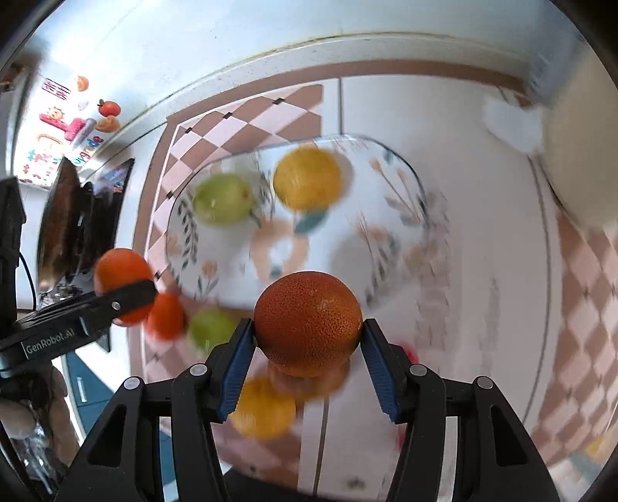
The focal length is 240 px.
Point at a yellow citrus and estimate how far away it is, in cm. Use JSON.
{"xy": [308, 182], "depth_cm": 17.0}
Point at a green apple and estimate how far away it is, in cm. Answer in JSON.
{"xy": [224, 199], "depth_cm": 19.9}
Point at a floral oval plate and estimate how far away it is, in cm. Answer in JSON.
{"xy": [367, 239], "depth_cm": 20.0}
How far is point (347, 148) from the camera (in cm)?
20.1
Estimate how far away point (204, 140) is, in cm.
29.5
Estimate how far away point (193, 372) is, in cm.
6.6
